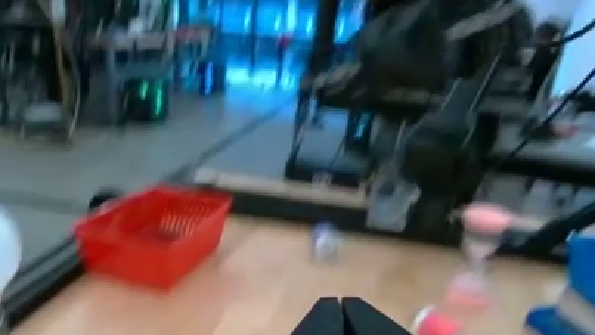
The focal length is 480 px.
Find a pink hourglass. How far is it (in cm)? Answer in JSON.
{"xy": [486, 217], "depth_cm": 47.1}
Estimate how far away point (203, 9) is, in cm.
460.8
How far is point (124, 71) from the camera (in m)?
4.42
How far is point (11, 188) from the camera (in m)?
2.99
